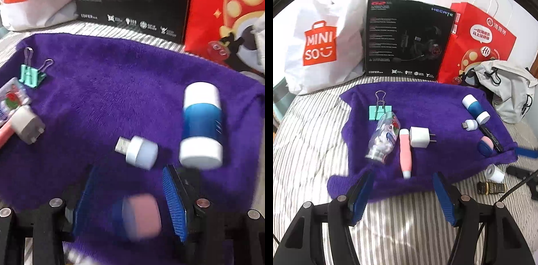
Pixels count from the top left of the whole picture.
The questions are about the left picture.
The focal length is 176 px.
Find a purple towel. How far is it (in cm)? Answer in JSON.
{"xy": [97, 89], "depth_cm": 20.1}
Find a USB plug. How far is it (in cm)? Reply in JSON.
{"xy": [139, 151], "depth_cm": 13.9}
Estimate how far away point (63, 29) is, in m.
0.298
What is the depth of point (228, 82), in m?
0.164
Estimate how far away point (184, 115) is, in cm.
15.3
